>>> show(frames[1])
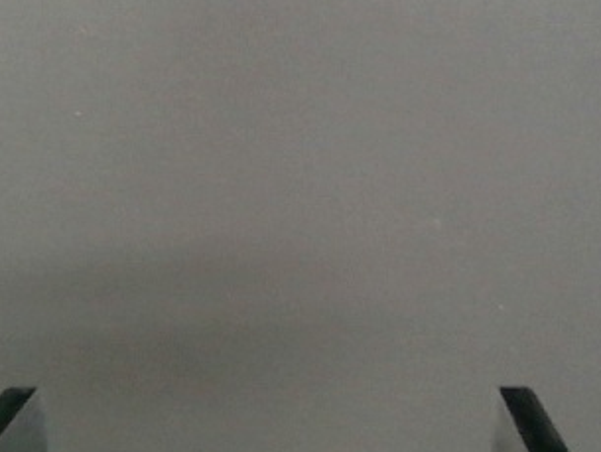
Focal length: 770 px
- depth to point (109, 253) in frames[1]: 60.7 centimeters.
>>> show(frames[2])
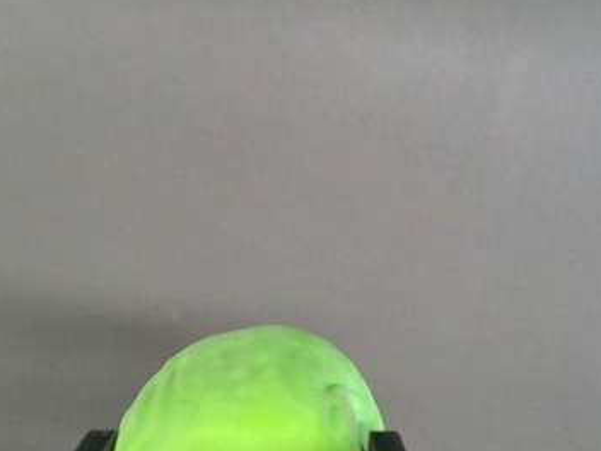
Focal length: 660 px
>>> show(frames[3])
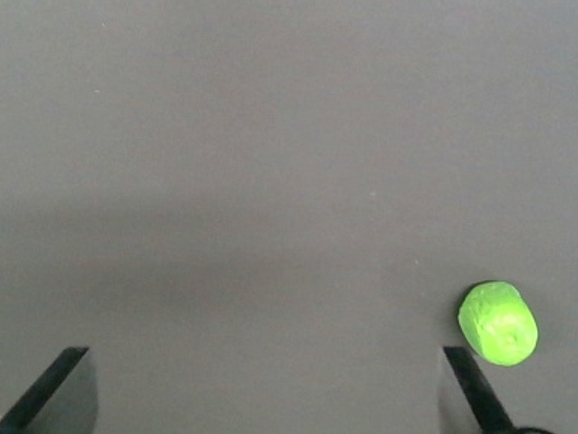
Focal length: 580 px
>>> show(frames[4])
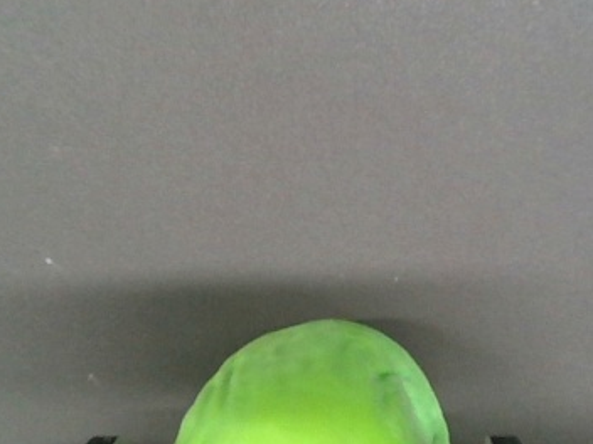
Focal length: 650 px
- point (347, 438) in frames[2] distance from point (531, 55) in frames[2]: 40.7 centimeters.
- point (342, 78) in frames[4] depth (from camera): 16.4 centimeters.
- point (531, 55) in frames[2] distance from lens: 47.9 centimeters.
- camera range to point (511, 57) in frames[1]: 55.6 centimeters.
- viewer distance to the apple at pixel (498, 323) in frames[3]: 55.6 centimeters.
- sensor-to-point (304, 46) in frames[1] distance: 56.0 centimeters.
